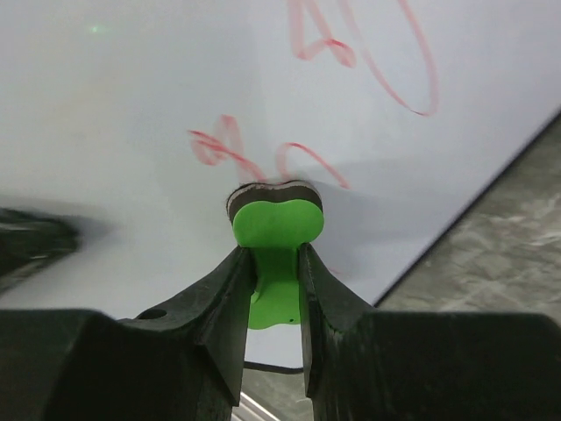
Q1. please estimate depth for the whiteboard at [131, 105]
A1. Depth: 113 millimeters.

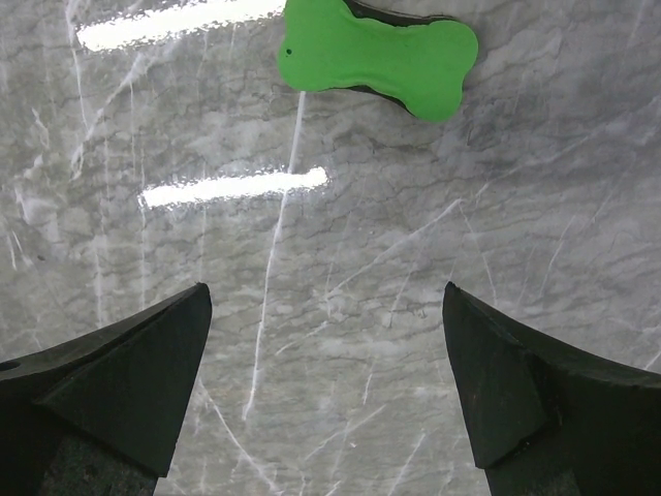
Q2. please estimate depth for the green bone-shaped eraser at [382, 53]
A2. Depth: 152 millimeters.

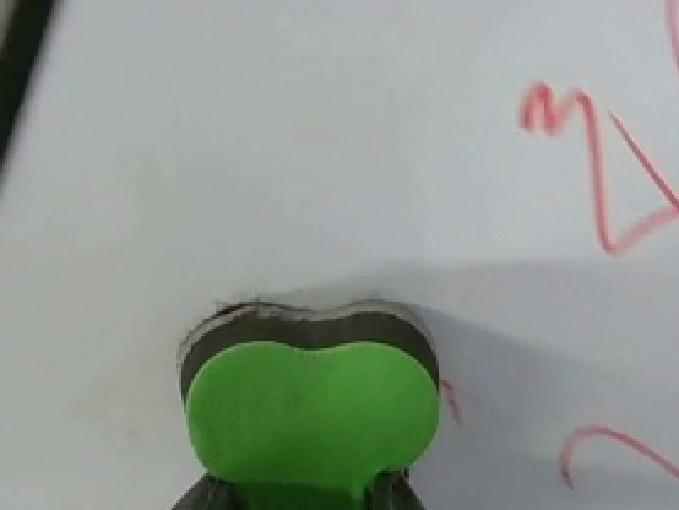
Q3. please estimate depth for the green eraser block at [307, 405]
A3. Depth: 127 millimeters.

